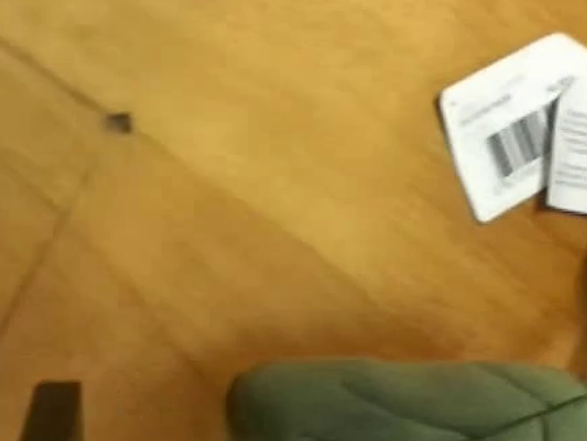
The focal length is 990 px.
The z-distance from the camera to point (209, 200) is 20.4 centimetres.
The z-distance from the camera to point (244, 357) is 20.9 centimetres.
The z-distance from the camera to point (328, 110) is 21.7 centimetres.
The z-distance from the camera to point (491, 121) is 23.8 centimetres.
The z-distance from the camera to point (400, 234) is 22.7 centimetres.
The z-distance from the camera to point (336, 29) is 21.8 centimetres.
